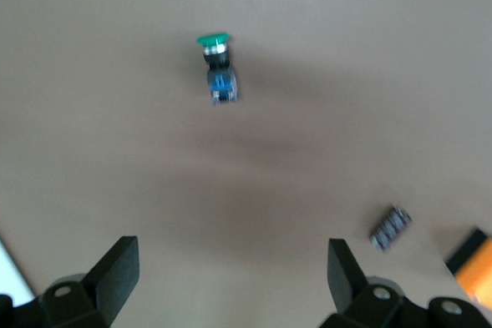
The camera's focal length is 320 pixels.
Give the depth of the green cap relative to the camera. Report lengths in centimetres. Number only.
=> 36.4
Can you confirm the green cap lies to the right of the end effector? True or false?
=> False.
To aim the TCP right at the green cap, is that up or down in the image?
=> up
